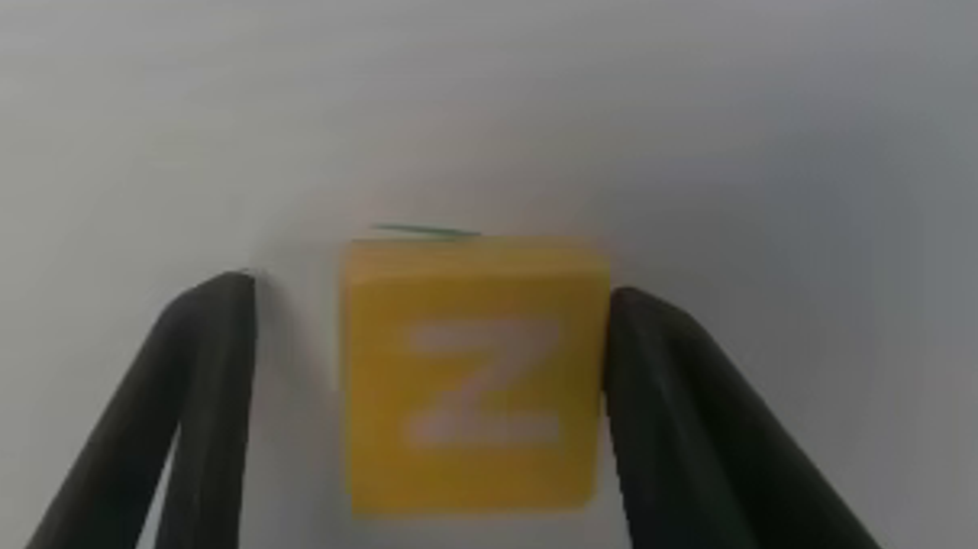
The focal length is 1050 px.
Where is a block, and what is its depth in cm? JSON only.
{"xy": [476, 314], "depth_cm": 13.2}
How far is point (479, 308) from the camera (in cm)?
13.2
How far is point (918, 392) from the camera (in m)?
0.14
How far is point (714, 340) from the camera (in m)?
0.13
